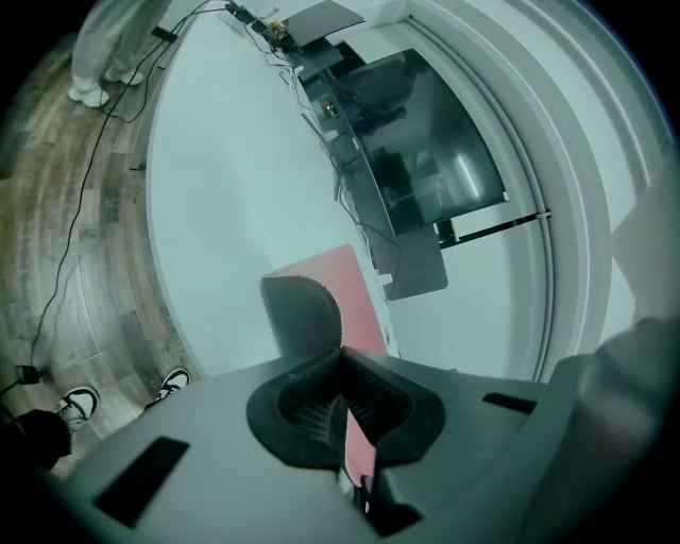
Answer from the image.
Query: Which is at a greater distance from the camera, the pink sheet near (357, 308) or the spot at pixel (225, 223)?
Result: pink sheet near (357, 308)
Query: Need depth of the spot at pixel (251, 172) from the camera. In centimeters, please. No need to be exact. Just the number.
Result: 17
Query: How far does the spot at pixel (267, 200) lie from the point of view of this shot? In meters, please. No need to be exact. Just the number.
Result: 0.19
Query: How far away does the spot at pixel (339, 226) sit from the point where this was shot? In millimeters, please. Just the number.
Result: 404
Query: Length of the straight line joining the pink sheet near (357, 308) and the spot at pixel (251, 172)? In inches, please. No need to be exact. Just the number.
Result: 13
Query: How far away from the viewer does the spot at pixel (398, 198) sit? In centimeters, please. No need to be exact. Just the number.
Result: 42
